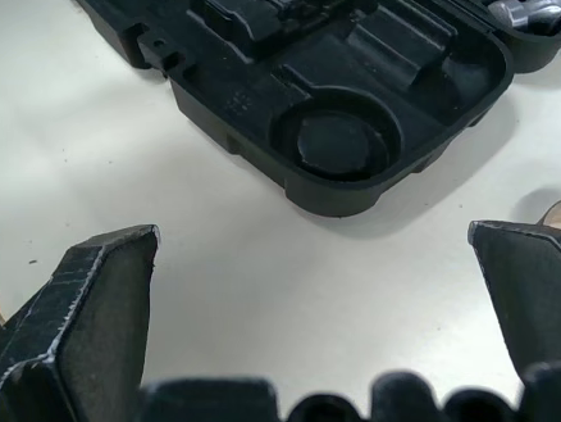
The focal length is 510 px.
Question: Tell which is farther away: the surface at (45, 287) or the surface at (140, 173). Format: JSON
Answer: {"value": "surface at (140, 173)"}

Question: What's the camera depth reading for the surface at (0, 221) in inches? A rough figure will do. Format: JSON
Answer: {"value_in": 8}

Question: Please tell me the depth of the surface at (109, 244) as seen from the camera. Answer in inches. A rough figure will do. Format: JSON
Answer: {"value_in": 3}

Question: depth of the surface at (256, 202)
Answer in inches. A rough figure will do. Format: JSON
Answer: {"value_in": 9}

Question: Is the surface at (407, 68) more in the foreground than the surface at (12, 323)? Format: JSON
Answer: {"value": false}

